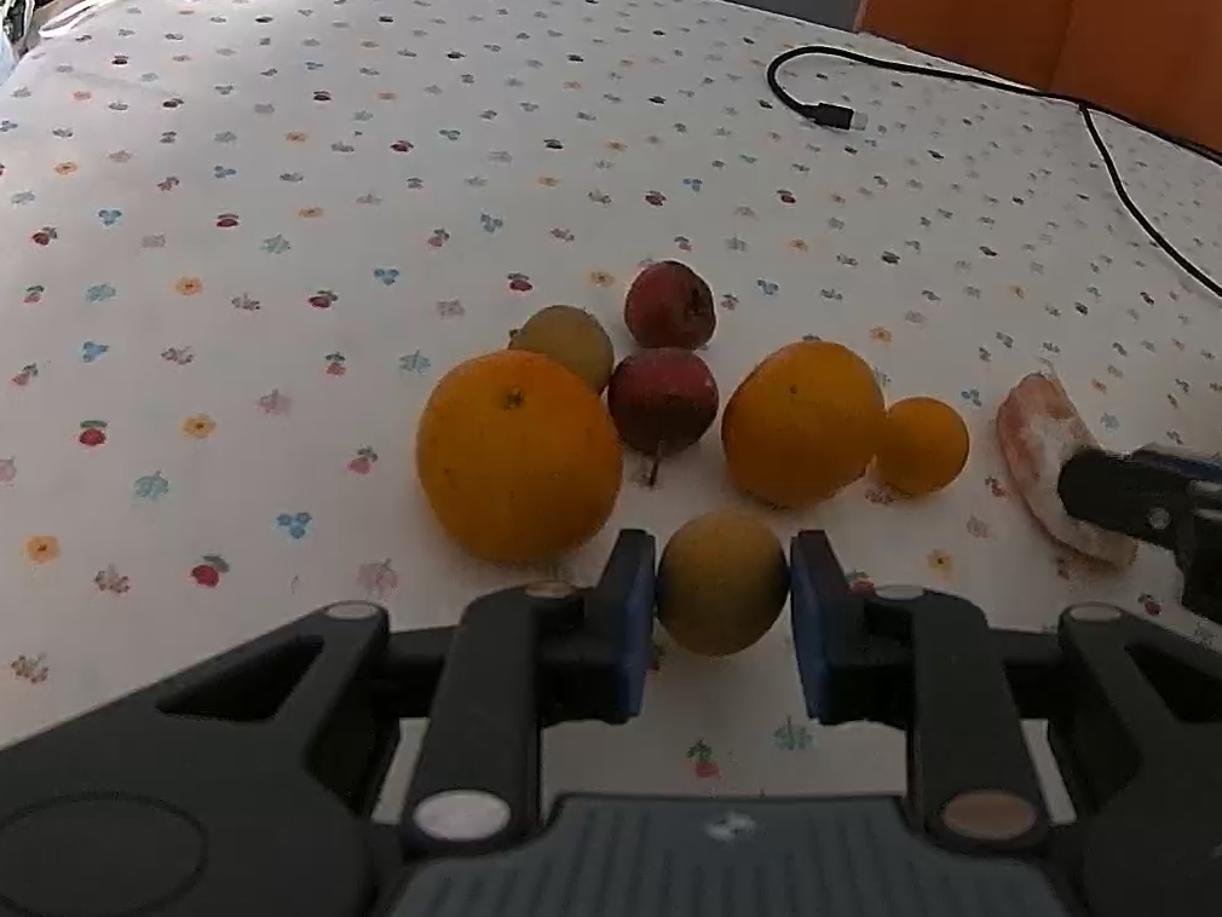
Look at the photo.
**Find the true width of the big orange at (x=519, y=461). Give it in centimetres. Tell me briefly.**
Looks like 3.9 centimetres.

**Camera-to-small yellow-green fruit at (x=566, y=330) range (centimetres)? Tell me briefly.**
The depth is 20.5 centimetres.

**Please give distance of the small yellow-green fruit at (x=566, y=330) from the big orange at (x=519, y=461). Give it in centimetres. Tell me briefly.**
5.0 centimetres

